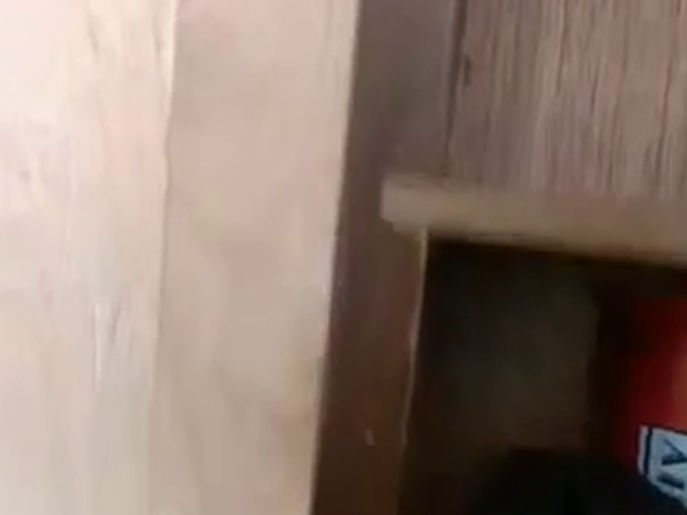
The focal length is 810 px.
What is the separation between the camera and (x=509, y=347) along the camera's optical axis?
4.55 inches

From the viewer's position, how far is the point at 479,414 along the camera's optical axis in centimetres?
11.6

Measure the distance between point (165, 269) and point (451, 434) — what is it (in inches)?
1.90

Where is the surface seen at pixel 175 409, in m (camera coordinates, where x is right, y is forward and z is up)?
(-0.024, 0.123, -0.023)

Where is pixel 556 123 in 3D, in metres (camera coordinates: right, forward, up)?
(0.031, 0.117, 0.020)

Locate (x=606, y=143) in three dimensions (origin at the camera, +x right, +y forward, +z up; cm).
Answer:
(3.9, 11.6, 1.7)

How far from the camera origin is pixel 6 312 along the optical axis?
12.7cm

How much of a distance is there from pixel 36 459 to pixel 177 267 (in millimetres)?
36

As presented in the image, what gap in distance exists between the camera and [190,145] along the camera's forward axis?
0.402 feet

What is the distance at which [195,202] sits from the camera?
0.402ft

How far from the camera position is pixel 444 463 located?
0.116 metres

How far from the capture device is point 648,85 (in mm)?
116

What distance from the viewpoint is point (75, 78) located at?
0.411ft

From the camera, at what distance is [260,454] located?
0.121 meters

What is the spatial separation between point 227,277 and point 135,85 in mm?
30

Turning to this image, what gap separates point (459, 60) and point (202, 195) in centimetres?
4.2

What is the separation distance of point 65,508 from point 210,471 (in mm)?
23
